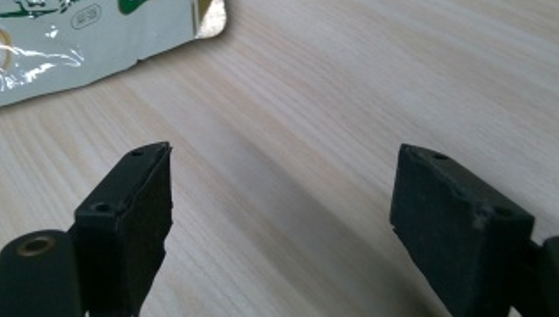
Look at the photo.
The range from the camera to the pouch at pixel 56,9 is 6.5 inches.
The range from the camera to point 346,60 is 5.4 inches.
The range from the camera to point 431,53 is 5.2 inches.
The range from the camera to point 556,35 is 4.9 inches.
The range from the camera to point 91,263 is 2.6 inches.
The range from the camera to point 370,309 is 4.6 inches.
